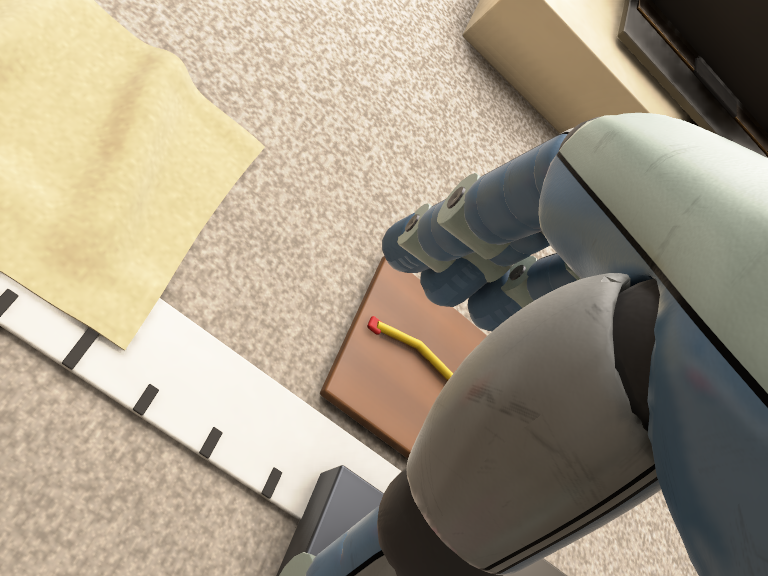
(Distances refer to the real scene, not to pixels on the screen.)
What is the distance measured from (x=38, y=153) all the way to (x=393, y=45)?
32.7 cm

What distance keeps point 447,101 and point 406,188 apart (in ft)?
0.40

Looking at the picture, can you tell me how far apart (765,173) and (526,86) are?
2.130 ft

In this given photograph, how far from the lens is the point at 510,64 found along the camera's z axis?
27.01 inches

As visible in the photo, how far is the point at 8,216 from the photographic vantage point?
350 mm

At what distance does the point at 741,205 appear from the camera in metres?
0.07

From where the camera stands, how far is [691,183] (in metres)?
0.08

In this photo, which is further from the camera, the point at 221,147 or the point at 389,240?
the point at 221,147

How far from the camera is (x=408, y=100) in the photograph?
59.1cm

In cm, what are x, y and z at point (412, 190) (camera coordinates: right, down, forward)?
(2.2, -7.4, 55.0)

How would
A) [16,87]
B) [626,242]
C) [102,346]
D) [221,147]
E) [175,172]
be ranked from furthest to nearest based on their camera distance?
[221,147] > [175,172] > [16,87] > [102,346] > [626,242]

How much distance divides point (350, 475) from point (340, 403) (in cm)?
4.9

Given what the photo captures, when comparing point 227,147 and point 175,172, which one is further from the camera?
point 227,147

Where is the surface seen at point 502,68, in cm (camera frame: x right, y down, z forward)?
(11.3, -20.9, 69.1)

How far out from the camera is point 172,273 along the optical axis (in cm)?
39.4

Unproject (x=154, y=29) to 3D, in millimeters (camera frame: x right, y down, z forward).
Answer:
(-145, -163, 457)

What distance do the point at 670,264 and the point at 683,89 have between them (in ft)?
2.36

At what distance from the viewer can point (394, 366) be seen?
1.500 feet

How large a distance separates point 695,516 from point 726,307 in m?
0.02

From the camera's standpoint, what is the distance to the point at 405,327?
47.6 centimetres

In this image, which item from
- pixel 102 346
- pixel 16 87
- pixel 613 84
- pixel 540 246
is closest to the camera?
pixel 540 246

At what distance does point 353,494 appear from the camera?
38.3cm

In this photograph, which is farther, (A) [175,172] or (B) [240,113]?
(B) [240,113]
